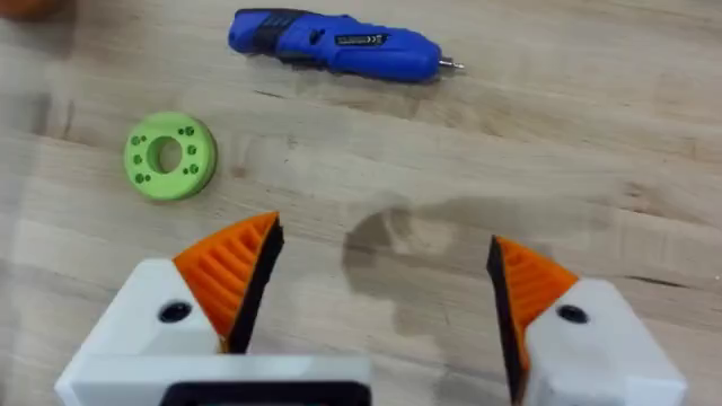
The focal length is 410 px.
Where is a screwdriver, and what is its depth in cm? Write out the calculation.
Position in the image: (336, 45)
Opposite edges: (230, 26), (451, 61)
Apparent size = √((451 − 230)² + (61 − 26)²) = 224 px
Actual size ≈ 21.6 cm
Distance = focal length × actual size / apparent size = 410 × 21.6 / 224 = 39.5 cm
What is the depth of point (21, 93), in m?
0.46
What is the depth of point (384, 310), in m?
0.40
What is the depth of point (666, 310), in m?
0.37
